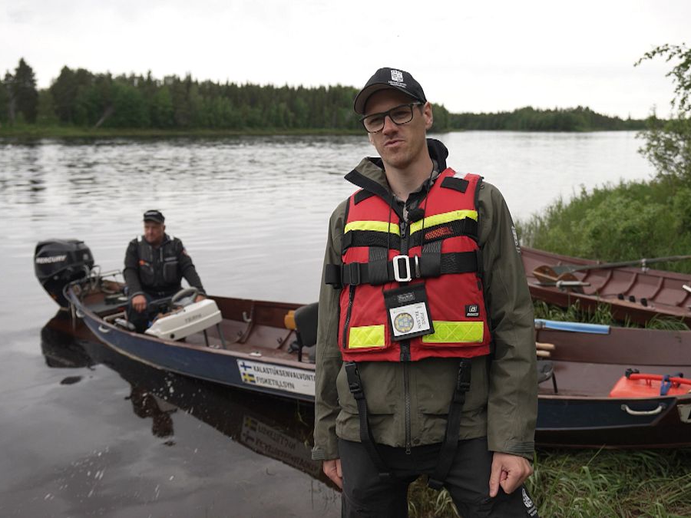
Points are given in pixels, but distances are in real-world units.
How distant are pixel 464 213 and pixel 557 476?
356cm

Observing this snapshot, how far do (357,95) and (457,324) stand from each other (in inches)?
34.7

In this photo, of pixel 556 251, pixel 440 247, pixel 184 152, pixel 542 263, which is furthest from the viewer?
pixel 184 152

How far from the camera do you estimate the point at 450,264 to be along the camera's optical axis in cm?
234

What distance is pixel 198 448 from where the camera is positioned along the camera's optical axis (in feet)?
23.6

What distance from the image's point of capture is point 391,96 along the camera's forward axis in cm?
241

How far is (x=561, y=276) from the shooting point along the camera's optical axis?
31.9 ft

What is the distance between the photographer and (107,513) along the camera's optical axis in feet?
19.6

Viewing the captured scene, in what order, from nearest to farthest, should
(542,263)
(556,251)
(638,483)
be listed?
(638,483)
(542,263)
(556,251)

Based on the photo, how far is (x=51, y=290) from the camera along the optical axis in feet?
37.8

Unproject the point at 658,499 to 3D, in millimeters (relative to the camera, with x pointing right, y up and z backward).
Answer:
(2197, -1693, -4636)

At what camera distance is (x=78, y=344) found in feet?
35.8

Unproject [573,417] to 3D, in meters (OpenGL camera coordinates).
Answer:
(1.84, -1.27, -5.33)

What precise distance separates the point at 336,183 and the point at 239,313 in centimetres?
2351

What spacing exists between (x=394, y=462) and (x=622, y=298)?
7.34 meters

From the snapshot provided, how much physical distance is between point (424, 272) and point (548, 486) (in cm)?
348

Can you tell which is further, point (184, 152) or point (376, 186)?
point (184, 152)

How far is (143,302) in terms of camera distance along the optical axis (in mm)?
8946

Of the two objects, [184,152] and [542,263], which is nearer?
[542,263]

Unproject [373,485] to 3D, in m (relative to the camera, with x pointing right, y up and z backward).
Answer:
(0.10, -0.81, -2.39)

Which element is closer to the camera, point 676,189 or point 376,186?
point 376,186

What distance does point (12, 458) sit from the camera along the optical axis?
23.0 ft

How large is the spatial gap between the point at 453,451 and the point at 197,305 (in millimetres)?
6625
